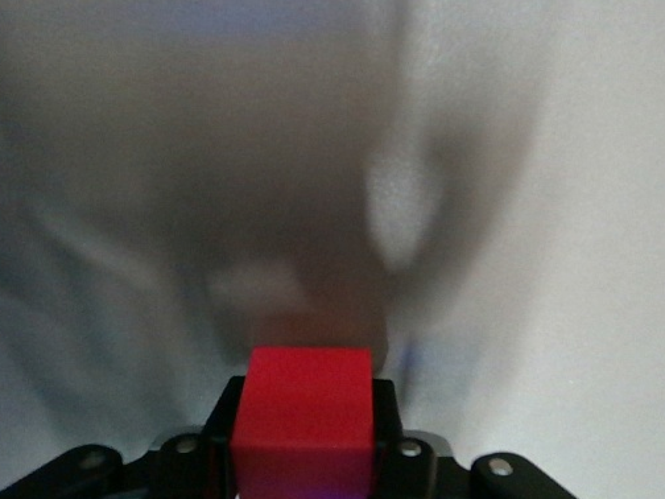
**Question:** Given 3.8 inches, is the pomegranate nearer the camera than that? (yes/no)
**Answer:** I can't find the pomegranate in this picture.

